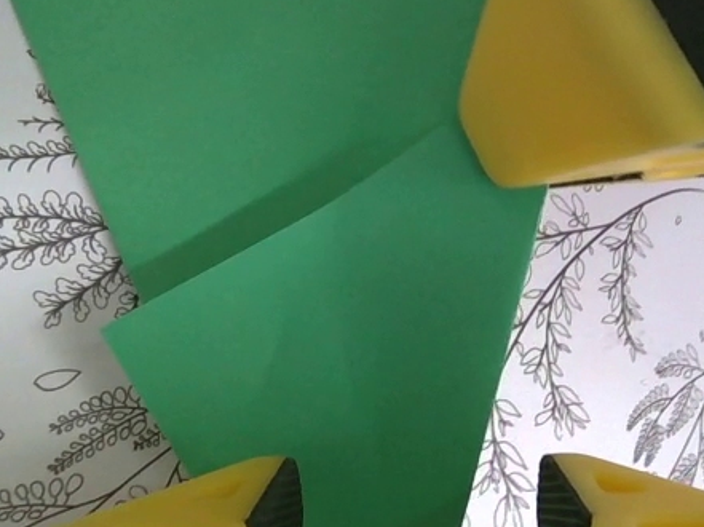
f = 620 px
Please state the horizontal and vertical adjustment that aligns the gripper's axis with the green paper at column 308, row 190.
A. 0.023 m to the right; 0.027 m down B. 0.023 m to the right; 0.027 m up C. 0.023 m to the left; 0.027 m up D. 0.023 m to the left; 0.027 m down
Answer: C
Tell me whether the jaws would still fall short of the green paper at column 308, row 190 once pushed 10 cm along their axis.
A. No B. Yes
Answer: A
